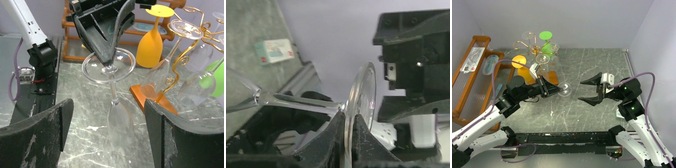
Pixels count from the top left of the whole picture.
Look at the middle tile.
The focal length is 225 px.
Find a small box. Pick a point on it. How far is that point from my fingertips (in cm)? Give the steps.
Where the fingertips would meet: pixel (351, 115), depth ≈ 14.9 cm
Small box: pixel (275, 50), depth ≈ 56.4 cm
Ahead = object depth - fingertip depth = 56.4 - 14.9 = 41.5 cm
Right of the fingertips ≈ -20.9 cm
Down from the fingertips ≈ -11.5 cm
Straight-line distance = √(ahead² + right² + down²) = √(41.5² + (-20.9)² + (-11.5)²) = 47.9 cm
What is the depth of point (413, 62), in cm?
28.1
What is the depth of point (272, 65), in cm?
59.5
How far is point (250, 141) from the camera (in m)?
0.47
